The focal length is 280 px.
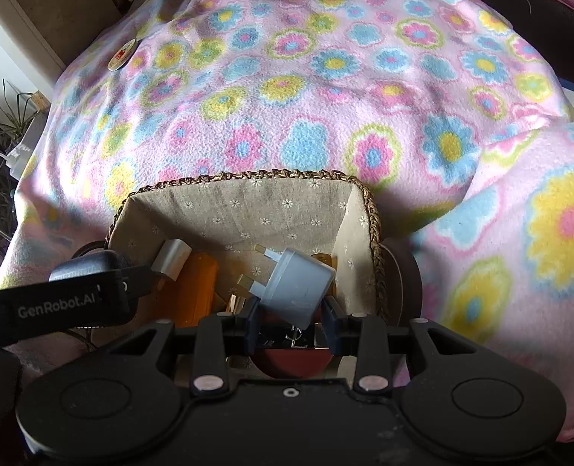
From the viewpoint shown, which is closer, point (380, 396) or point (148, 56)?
point (380, 396)

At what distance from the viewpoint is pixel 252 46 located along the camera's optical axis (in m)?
0.330

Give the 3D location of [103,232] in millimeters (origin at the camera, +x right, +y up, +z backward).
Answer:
(-233, 0, -302)

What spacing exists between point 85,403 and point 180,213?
0.224 m

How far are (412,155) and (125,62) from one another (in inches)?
19.02

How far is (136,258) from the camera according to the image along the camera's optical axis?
0.803 feet

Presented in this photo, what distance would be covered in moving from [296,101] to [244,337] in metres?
0.227

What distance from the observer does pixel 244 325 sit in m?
0.096

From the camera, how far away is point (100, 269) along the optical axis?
13.7 cm

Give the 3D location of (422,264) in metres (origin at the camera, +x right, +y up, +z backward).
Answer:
(0.093, -0.021, -0.176)

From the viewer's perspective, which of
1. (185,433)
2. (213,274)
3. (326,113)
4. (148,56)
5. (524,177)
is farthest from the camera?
(148,56)

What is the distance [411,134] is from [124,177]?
0.947 ft

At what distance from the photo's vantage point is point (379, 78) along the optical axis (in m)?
0.252

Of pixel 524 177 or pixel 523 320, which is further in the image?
pixel 524 177

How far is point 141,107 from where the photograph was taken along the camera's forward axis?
0.305 metres

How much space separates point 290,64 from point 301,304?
0.962 ft

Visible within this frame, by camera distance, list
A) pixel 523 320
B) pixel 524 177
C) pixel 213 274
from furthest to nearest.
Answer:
pixel 213 274 → pixel 524 177 → pixel 523 320

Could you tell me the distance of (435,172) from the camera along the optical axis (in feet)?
0.647

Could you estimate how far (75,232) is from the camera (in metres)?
0.310

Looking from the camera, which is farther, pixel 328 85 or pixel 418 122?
pixel 328 85

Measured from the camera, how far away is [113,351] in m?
0.066

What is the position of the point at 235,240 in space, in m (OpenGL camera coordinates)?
(-0.052, -0.008, -0.277)

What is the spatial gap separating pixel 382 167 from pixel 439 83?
133 mm
